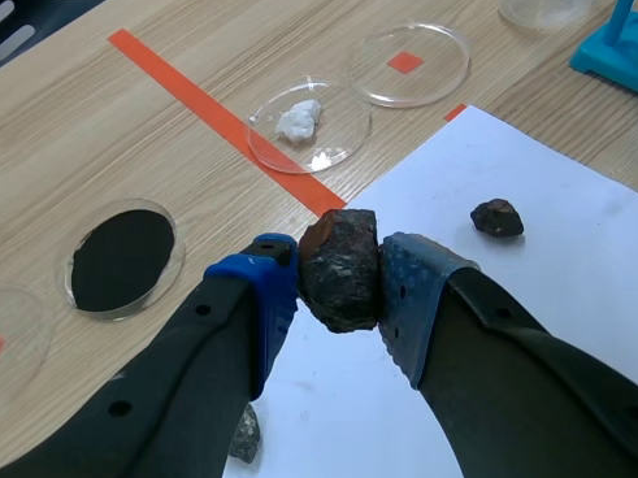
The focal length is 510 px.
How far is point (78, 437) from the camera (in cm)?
7.1
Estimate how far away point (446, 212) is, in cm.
31.8
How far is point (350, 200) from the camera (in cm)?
33.7
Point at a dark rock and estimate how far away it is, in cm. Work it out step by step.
Location: (337, 248)
Edge pixels: (339, 211), (339, 331)
Size in the image = 331 - 211 = 120 px
Real size: about 3.3 cm
Depth = focal length * real size / size in the image = 510 * 3.3 / 120 = 14.0 cm
